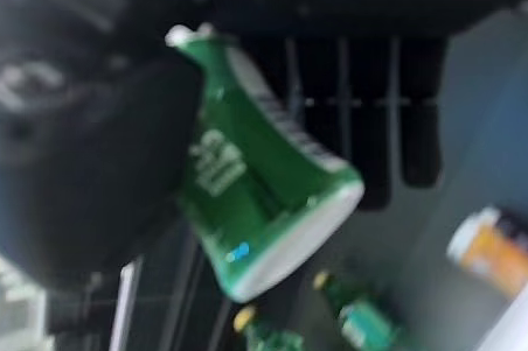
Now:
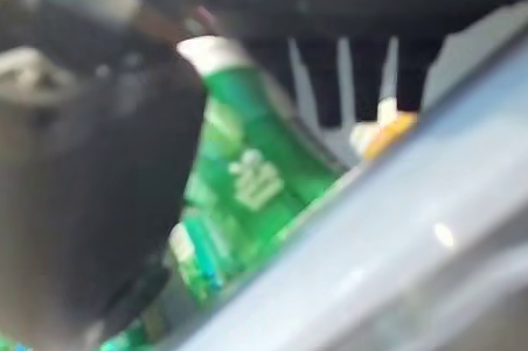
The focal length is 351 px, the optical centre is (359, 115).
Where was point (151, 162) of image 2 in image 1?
on the gripper
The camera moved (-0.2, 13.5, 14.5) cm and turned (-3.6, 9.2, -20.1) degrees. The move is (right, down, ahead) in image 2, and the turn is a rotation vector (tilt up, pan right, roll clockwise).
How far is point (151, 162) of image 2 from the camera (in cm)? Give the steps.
In image 1: it moves with the camera, so can't triangulate
Depth by eye ≈ 6.7 cm
